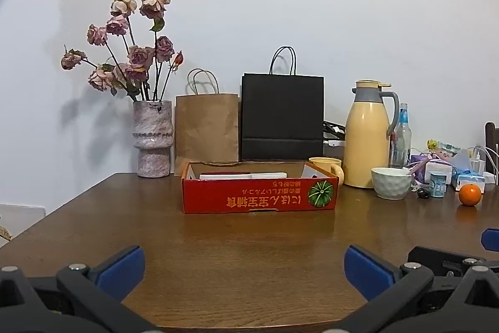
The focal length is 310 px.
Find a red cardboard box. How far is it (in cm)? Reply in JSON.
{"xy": [309, 188], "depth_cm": 63.8}
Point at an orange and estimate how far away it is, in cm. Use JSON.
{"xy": [469, 194], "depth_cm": 64.5}
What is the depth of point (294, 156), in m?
0.952
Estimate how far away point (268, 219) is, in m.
0.596
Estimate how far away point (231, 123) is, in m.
0.969
